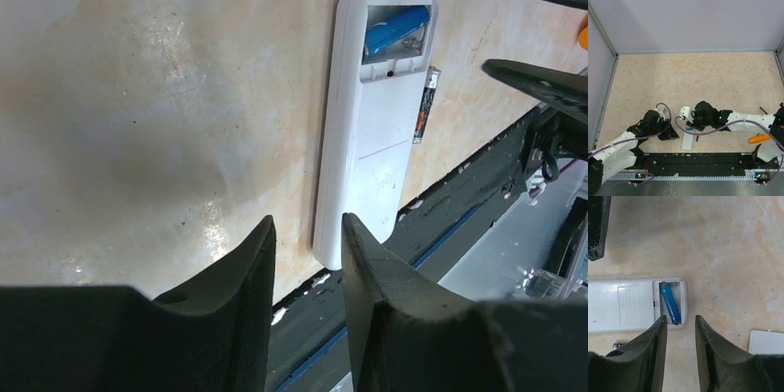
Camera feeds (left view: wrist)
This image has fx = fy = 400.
Q1. How far are the tips of the gripper jaws from the blue battery located at x=395, y=28 in centimetres?
A1. Roughly 8.5 centimetres.

Q2. From the tips of the fingers, how far is it to the remote control located at x=370, y=135 in centimetres?
A2. That's about 5.0 centimetres.

